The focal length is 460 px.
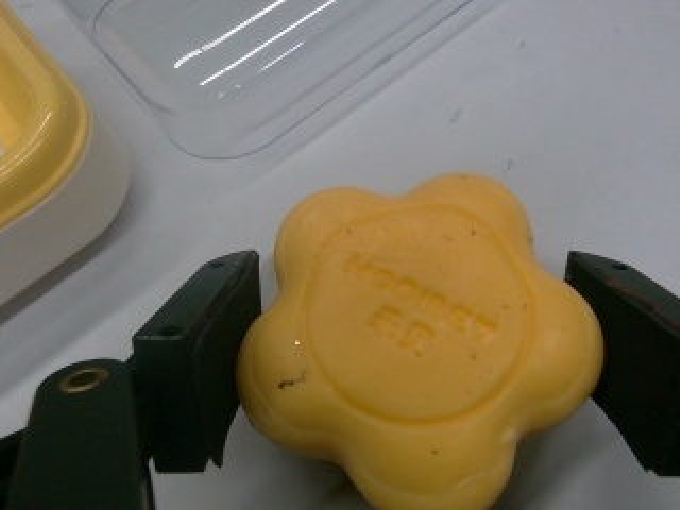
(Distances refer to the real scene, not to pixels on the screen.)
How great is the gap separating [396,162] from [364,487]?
0.089 m

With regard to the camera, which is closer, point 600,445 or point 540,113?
point 600,445

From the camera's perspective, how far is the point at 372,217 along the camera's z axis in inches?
2.87

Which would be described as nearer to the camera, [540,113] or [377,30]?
[540,113]

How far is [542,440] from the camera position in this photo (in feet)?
0.313

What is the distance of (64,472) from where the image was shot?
2.00 inches

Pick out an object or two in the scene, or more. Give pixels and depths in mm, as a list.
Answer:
- flower-shaped soap (423, 341): 64 mm

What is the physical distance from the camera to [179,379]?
0.066m

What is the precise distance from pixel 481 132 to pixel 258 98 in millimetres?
68

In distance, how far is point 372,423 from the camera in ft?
0.202

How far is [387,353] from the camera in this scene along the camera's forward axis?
0.064 m

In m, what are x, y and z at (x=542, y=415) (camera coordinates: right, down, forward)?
(0.029, 0.023, 0.063)

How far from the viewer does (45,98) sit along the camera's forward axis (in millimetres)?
103

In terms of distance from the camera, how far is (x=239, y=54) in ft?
0.503

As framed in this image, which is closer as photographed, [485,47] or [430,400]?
[430,400]

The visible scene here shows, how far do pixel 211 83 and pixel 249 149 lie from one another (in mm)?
31

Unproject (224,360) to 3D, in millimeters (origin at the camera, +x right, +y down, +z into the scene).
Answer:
(-18, 17, 75)
